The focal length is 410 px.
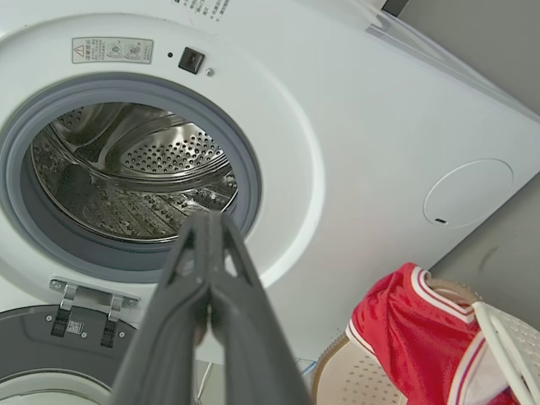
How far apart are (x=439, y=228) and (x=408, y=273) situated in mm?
105

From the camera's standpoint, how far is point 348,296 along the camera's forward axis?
679 mm

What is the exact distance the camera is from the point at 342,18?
0.400m

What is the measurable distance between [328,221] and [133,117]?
49.9cm

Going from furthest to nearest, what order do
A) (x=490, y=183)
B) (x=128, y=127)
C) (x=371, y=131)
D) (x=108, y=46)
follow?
(x=128, y=127) > (x=490, y=183) > (x=371, y=131) > (x=108, y=46)

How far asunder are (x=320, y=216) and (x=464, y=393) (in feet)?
0.868

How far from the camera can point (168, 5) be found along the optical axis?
14.17 inches

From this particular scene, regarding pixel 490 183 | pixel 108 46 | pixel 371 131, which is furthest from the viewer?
pixel 490 183

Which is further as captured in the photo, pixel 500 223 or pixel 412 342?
pixel 500 223

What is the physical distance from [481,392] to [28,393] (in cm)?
56.5

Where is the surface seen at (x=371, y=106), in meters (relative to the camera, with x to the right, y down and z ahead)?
(0.106, -0.104, 0.461)

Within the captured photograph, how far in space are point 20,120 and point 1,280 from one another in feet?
0.912

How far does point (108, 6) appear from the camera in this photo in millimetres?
350

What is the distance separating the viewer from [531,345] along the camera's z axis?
0.445m

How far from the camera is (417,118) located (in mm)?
482

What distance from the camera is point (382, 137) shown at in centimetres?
49.0

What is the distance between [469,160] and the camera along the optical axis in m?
0.535

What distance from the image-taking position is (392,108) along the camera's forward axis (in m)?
0.469

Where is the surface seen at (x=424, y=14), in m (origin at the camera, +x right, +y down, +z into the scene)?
(0.323, -0.401, 0.920)

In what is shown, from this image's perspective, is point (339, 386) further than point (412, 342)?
Yes

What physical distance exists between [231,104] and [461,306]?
34.3 centimetres

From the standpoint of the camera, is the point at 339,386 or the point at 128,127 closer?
the point at 339,386

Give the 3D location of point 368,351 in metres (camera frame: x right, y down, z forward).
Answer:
(0.128, 0.197, 0.565)
